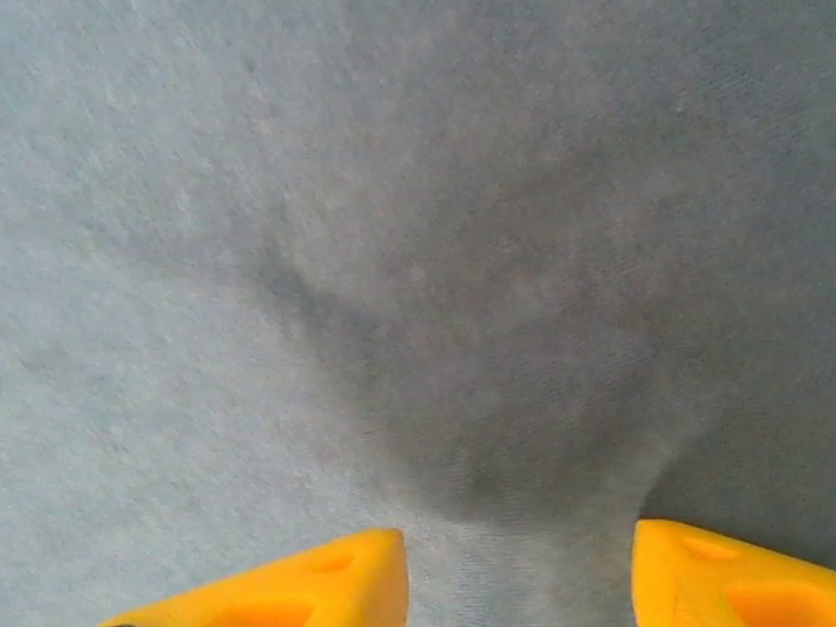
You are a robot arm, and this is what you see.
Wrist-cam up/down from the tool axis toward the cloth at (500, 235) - up
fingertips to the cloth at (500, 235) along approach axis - 1.9 cm
